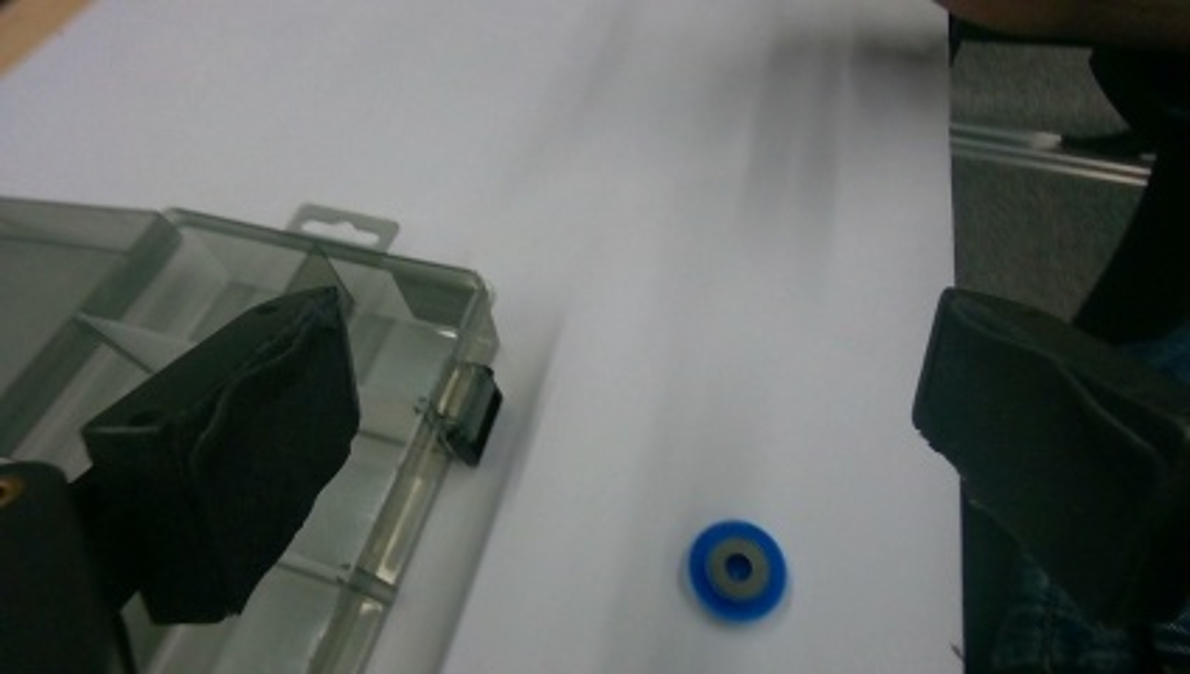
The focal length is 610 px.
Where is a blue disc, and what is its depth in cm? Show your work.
Pixel: (736, 571)
Edge pixels: (695, 592), (778, 550)
Apparent size = √((778 − 695)² + (592 − 550)²) = 93 px
Actual size ≈ 2.8 cm
Depth = focal length × actual size / apparent size = 610 × 2.8 / 93 = 18.4 cm
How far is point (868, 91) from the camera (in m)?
0.30
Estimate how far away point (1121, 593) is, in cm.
6.1
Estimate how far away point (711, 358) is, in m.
0.23
